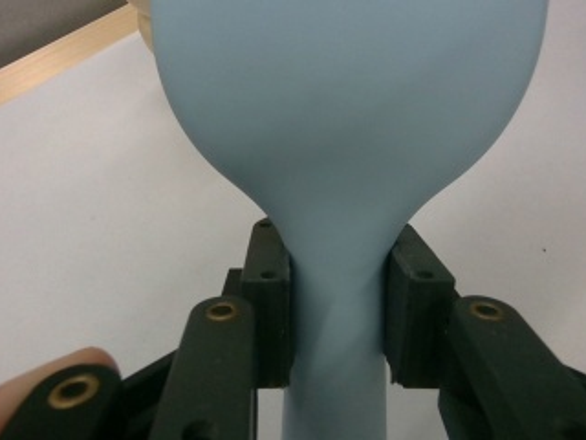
Hey, which is nearer the camera, point <460, 48> or point <579, 299>?
a) point <460, 48>
b) point <579, 299>
a) point <460, 48>

Hey, which is nearer the camera, point <491, 257> or point <312, 358>?
a) point <491, 257>
b) point <312, 358>
b) point <312, 358>

Hey, which is nearer the camera, point <376, 308> or point <235, 237>?
a) point <376, 308>
b) point <235, 237>
a) point <376, 308>

Camera-to-point <151, 222> range?
a) 15 in
b) 23 in
c) 9 in
c) 9 in

What's the as-the-crow-flies distance from point <579, 299> to point <376, 308>?
a) 2 in
b) 4 in
c) 6 in
d) 3 in
c) 6 in

Point <312, 358> to point <235, 237>, how far?
a) 26 in
b) 12 in
c) 6 in
c) 6 in

Measure how far point <491, 257> and point <151, 222> are from each other.
a) 8 in
b) 13 in
c) 22 in
a) 8 in

